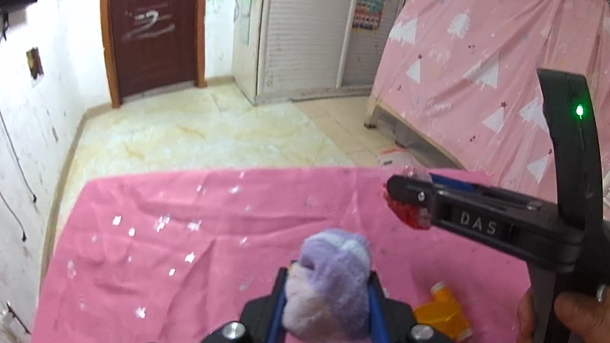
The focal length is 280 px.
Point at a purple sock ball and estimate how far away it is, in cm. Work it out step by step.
Location: (330, 290)
Endpoints: (285, 292), (368, 295)
Size in the image = √((368 - 285)² + (295 - 292)²) = 83 px
Physical size ≈ 3.0 cm
Depth = focal length · physical size / size in the image = 280 · 3.0 / 83 = 10.1 cm
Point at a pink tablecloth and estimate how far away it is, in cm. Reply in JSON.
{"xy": [150, 272], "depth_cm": 20.5}
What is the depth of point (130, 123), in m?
1.69
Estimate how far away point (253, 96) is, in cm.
200.4
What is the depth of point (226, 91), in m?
2.18
